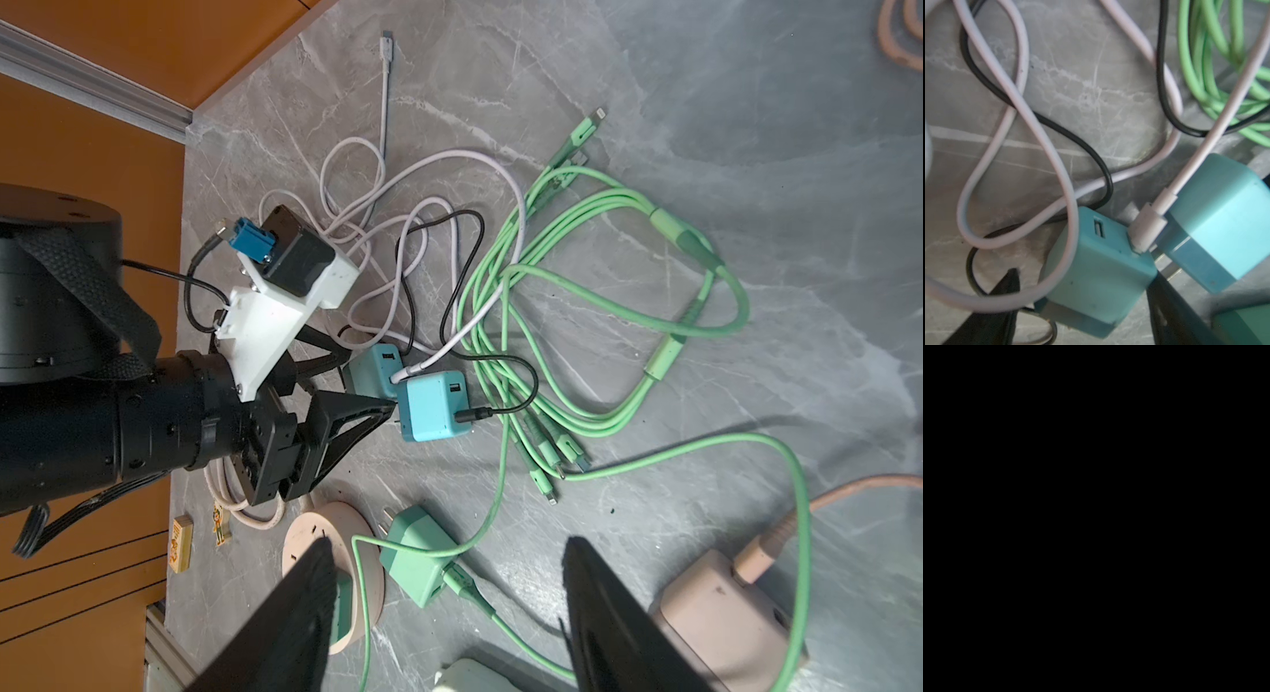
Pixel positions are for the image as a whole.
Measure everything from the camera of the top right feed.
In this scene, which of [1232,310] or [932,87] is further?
[1232,310]

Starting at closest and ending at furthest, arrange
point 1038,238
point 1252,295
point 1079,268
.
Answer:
point 1079,268, point 1038,238, point 1252,295

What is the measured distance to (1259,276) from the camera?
0.127 meters

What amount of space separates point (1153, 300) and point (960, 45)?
0.423 ft

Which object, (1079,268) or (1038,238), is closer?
(1079,268)

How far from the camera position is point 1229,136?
0.096 meters

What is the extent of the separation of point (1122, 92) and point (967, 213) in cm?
9.4

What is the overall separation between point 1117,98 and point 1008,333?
104 millimetres

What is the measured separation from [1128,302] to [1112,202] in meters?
0.041

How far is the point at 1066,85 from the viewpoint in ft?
0.270

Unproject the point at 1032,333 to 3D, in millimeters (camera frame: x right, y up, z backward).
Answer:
(-42, -97, -123)

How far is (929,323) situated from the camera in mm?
113

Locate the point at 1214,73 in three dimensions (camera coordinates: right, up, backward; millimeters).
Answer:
(50, 40, -86)

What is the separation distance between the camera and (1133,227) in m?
0.089

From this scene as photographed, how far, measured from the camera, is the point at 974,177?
87 millimetres

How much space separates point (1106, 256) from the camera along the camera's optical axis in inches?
3.00

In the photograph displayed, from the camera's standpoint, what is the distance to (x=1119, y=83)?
3.33 inches
